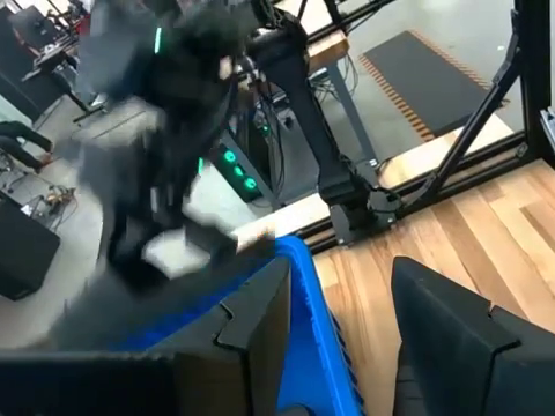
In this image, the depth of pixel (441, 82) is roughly 2554 millimetres.
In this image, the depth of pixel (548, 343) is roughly 56 millimetres.
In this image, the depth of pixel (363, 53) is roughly 3438 millimetres.
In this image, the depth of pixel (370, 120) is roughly 2669 millimetres.
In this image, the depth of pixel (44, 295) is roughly 3163 millimetres.
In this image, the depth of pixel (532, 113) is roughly 611 millimetres.
